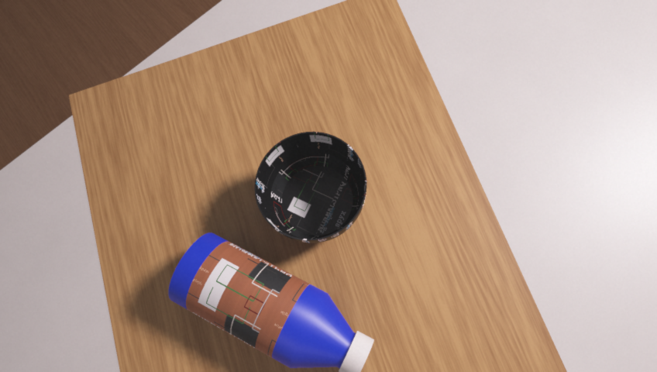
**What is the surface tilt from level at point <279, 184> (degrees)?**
68

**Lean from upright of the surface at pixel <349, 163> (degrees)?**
12

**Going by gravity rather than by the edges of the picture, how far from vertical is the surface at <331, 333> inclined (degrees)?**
56

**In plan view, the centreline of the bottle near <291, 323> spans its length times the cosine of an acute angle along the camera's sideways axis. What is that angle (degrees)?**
27

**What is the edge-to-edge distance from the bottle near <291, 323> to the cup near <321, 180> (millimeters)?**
23

